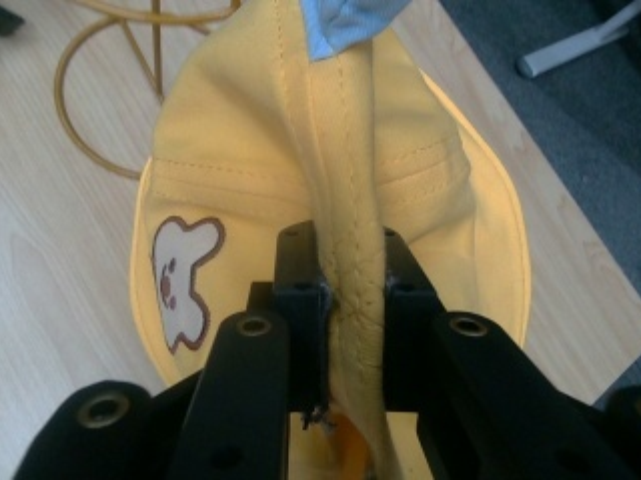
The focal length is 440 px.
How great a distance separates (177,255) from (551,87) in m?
1.55

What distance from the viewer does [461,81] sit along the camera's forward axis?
0.47 m

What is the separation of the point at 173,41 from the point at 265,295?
1.191ft

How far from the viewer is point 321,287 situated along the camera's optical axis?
0.08 m

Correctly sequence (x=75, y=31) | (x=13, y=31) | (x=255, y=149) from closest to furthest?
(x=255, y=149)
(x=13, y=31)
(x=75, y=31)

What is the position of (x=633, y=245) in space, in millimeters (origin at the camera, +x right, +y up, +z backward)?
(935, -15, -1358)

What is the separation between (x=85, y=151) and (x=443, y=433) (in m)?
0.34

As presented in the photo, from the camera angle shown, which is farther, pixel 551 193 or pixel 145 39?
pixel 551 193

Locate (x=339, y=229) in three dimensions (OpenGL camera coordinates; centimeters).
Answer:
(0.4, 0.2, -8.5)

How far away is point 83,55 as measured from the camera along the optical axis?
1.138 feet

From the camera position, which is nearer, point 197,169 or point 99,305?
point 197,169

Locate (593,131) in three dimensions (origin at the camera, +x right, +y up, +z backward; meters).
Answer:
(0.853, 0.342, -1.412)

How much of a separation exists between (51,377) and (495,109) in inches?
18.77

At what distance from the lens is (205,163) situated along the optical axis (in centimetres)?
13.6

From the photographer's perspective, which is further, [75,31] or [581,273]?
[581,273]

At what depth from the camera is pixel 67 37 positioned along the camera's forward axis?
13.62 inches

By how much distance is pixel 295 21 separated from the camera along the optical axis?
3.40 inches

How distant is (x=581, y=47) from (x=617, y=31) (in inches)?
6.11

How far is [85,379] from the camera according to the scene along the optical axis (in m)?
0.29

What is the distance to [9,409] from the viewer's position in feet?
0.90

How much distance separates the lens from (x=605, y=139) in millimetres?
1421

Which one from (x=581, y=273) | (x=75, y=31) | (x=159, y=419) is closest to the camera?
(x=159, y=419)
